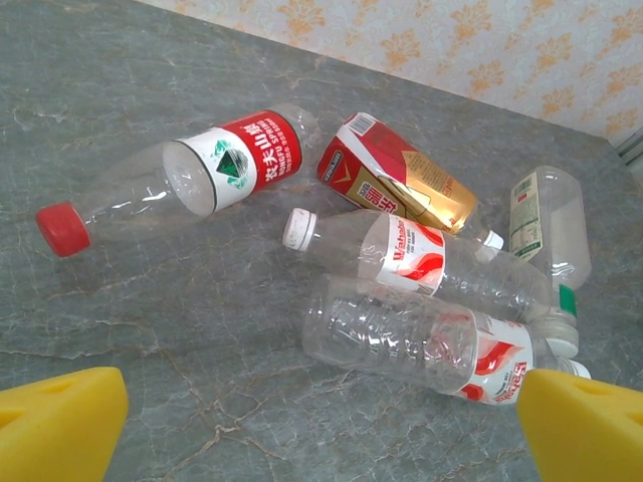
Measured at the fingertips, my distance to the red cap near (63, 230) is 21 cm.
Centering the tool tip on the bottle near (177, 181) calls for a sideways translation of 10 cm to the left.
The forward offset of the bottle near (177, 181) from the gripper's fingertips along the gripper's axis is 19 cm.
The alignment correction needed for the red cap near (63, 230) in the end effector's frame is 15 cm to the left and 2 cm down.
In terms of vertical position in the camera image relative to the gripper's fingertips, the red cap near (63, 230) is further up.
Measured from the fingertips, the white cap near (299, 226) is 21 cm away.
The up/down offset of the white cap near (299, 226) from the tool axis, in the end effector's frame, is 5 cm down.
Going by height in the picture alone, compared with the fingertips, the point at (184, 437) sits lower.
